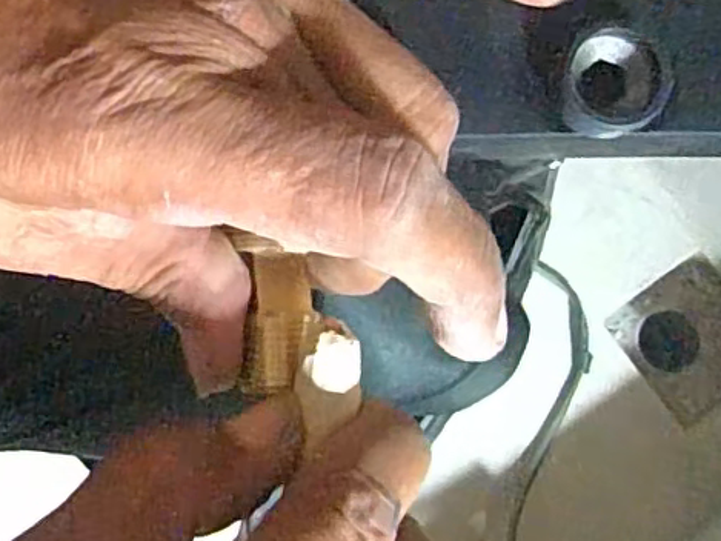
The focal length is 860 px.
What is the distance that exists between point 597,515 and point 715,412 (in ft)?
0.421

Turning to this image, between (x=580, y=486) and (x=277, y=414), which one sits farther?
(x=580, y=486)

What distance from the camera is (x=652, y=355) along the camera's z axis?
0.662 meters

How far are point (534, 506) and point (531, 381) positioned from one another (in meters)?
0.091

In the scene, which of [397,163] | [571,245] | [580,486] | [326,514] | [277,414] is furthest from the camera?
[571,245]

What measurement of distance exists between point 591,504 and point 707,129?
0.445 m

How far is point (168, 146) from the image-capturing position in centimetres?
14.0

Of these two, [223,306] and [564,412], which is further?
[564,412]

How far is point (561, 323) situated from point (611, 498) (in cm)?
13.2

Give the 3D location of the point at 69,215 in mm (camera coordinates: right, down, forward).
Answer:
(-60, -11, 178)

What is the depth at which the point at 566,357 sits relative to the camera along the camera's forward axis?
2.121 ft

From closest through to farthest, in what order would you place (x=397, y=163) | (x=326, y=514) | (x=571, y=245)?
(x=397, y=163) → (x=326, y=514) → (x=571, y=245)

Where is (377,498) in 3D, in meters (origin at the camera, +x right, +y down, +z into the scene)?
(0.003, 0.045, 0.168)

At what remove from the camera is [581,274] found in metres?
0.665

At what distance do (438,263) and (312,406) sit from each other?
54 millimetres

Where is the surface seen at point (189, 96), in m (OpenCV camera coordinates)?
(-0.028, -0.028, 0.140)

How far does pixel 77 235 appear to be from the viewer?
0.593ft

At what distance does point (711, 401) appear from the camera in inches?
25.42

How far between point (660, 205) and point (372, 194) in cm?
57.8

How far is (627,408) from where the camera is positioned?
2.100 ft

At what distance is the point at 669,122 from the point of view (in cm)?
20.3

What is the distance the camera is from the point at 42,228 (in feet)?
0.579

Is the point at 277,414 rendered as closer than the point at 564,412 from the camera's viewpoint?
Yes
